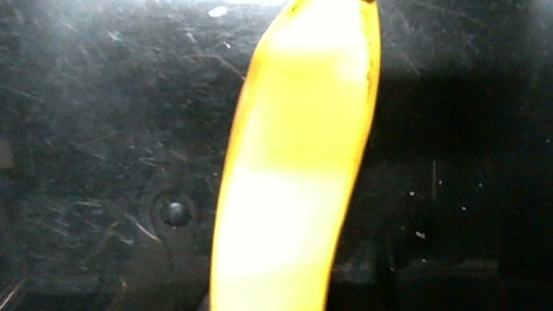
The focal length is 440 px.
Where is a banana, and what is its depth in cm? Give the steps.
Pixel: (305, 104)
Edge pixels: (222, 181), (352, 188)
Size in pixels = √((352 - 222)² + (188 - 181)²) = 130 px
Physical size ≈ 3.3 cm
Distance = focal length × physical size / size in pixels = 440 × 3.3 / 130 = 11.2 cm
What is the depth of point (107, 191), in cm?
14.7
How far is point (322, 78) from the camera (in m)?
0.104
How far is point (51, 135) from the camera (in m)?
0.143
